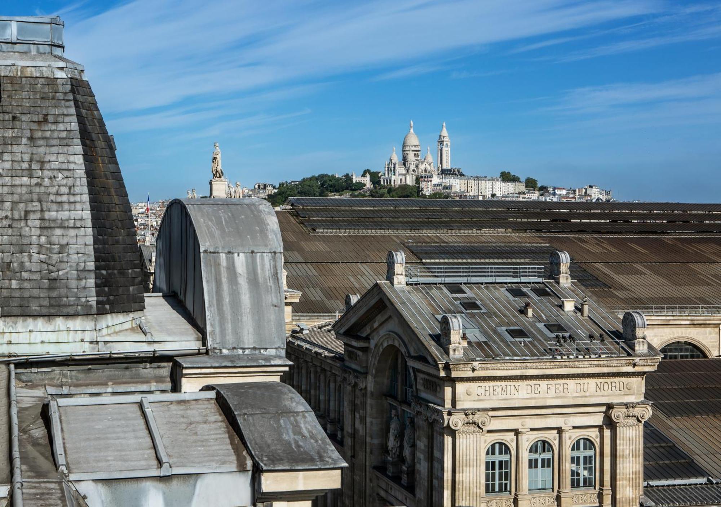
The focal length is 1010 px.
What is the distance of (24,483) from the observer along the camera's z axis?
1495cm

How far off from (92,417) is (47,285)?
23.2 ft

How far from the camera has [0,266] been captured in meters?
24.7

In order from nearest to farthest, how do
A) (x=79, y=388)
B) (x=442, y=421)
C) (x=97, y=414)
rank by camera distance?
(x=97, y=414)
(x=79, y=388)
(x=442, y=421)

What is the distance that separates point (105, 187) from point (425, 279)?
102 feet

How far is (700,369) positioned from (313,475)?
177 feet

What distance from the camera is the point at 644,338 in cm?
5047

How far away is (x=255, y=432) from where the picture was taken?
1844cm

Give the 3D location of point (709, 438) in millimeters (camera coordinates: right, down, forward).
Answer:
(19414, 10294, 56000)

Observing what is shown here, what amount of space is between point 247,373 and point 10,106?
913cm

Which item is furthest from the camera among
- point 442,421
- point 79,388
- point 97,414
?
point 442,421

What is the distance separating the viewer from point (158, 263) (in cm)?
3656

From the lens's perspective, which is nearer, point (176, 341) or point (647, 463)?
point (176, 341)

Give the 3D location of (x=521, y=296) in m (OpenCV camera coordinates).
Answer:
(8.78, 2.35, 55.03)

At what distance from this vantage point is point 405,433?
170ft

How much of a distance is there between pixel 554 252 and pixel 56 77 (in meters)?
37.6

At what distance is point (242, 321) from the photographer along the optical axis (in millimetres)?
25562

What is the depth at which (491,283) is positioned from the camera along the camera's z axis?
5619 cm

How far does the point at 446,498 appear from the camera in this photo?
46.7 m

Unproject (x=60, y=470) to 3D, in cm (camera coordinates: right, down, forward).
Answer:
(-485, 351, 1625)

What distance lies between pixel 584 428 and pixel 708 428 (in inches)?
480

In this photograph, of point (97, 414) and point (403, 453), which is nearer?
point (97, 414)

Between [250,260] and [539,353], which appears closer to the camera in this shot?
[250,260]
